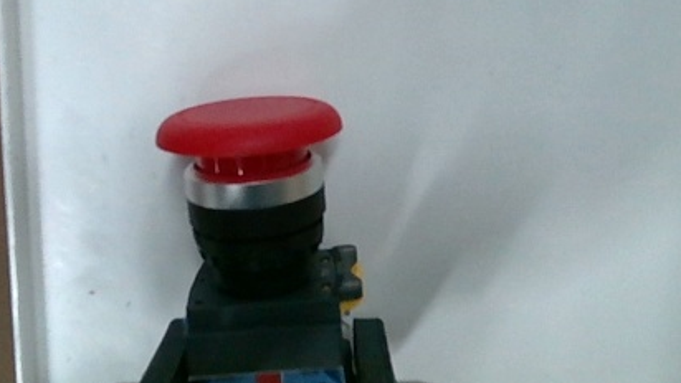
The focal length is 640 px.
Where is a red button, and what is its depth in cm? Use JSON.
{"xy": [248, 131], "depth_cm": 13.4}
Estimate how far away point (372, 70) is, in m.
0.190
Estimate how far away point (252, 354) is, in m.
0.133
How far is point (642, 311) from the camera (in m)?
0.211
